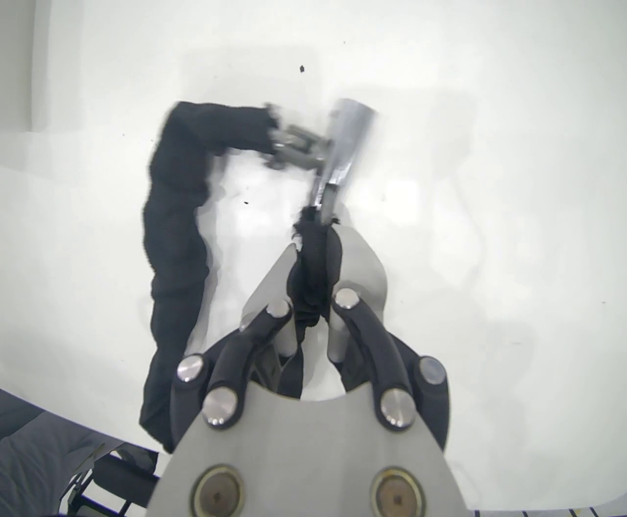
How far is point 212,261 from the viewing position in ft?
0.475

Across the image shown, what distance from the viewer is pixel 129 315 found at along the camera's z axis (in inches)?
6.47

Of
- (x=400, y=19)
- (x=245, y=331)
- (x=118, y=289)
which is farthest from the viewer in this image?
(x=118, y=289)

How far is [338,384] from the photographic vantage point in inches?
6.78

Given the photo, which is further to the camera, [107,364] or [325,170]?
[107,364]

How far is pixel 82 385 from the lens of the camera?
19.8 centimetres

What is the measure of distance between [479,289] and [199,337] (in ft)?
0.619

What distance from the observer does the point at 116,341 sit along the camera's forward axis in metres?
0.174

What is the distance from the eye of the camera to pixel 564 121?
105 millimetres

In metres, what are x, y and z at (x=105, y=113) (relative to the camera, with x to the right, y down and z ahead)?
(-0.113, -0.074, 0.119)

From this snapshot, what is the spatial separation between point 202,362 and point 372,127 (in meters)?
0.121

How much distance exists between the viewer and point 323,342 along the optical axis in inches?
6.30

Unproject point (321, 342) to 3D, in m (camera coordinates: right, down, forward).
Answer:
(0.006, 0.064, 0.160)

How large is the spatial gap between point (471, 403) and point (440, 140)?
190 millimetres

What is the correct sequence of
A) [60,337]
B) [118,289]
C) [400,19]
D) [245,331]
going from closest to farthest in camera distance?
[245,331] < [400,19] < [118,289] < [60,337]

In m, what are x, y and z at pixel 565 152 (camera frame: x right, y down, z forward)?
(0.130, -0.050, 0.110)

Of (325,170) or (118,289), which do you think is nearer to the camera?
(325,170)

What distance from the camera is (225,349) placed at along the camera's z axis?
0.072 metres

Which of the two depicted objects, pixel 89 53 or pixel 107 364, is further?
pixel 107 364

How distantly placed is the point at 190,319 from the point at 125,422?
181 mm

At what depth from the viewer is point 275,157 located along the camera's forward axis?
107mm

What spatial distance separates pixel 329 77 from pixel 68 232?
188 mm

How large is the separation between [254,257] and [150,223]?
0.187ft
